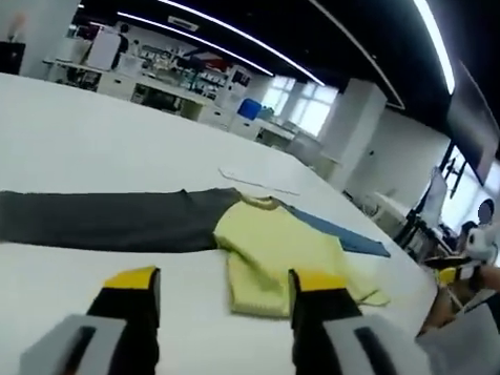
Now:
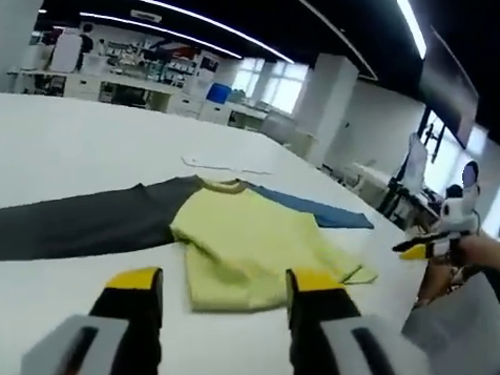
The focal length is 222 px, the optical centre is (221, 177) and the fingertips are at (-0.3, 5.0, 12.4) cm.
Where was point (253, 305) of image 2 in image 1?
[286, 311]
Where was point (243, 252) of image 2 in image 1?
[278, 264]
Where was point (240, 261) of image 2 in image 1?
[276, 271]
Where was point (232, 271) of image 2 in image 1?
[270, 280]
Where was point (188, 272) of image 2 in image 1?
[230, 277]
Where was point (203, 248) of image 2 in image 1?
[245, 257]
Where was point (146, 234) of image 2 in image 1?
[191, 238]
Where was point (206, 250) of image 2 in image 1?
[247, 259]
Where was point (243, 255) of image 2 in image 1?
[278, 267]
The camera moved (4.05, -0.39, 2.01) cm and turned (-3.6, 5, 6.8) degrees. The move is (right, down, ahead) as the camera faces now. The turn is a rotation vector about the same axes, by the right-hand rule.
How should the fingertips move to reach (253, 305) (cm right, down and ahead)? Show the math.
Same point in image 1: (286, 311)
Lens distortion: too large to triangulate
Depth by eye ≈ 22.4 cm
Right of the camera ≈ 3.6 cm
Down from the camera ≈ 14.8 cm
Offset = (right, down, depth) - fingertips = (3.6, 14.8, 22.4) - (-0.3, 5.0, 12.4) = (3.9, 9.8, 10.0) cm
Would the fingertips close on that exact spot? no
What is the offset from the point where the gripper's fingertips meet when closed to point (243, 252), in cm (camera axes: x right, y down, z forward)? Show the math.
Same point in image 1: (278, 264)
Lens distortion: too large to triangulate
Depth by eye ≈ 29.6 cm
Right of the camera ≈ 3.0 cm
Down from the camera ≈ 10.5 cm
Offset = (right, down, depth) - fingertips = (3.0, 10.5, 29.6) - (-0.3, 5.0, 12.4) = (3.3, 5.5, 17.2) cm
Would the fingertips close on that exact spot? no
